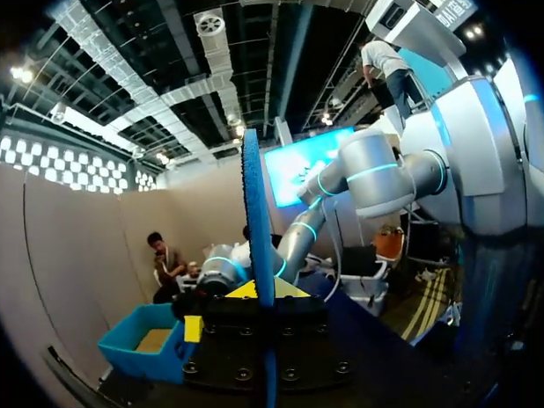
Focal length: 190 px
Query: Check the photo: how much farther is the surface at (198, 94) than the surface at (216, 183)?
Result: The depth of the surface at (198, 94) minus the depth of the surface at (216, 183) comes out to 1.53 m.
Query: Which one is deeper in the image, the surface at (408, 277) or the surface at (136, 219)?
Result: For the surface at (136, 219) versus the surface at (408, 277), the deeper object is the surface at (136, 219).
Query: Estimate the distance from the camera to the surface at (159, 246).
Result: From where the picture was taken, the surface at (159, 246) is about 2.00 m away.
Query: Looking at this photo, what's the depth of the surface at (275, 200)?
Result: The z-distance from the camera to the surface at (275, 200) is 2.06 m.
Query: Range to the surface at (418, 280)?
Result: From the look of it, the surface at (418, 280) is 1.47 m from the camera.
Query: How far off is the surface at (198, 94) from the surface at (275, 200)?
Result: The surface at (198, 94) lies at a distance from the surface at (275, 200) of about 3.88 m.
